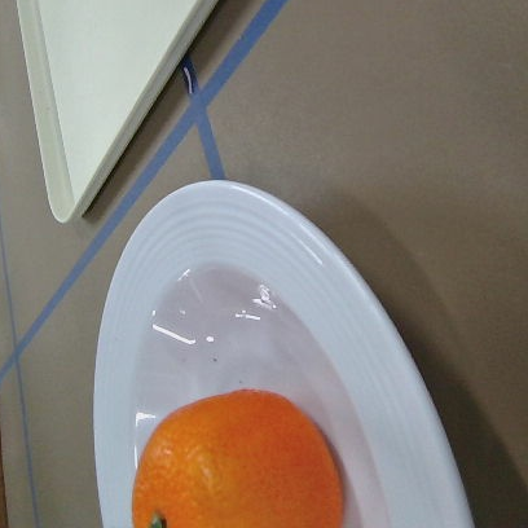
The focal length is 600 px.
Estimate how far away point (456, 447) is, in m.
0.17
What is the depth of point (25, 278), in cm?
54.7
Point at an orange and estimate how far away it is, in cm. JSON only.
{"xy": [241, 460], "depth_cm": 17.6}
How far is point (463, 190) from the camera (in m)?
0.17
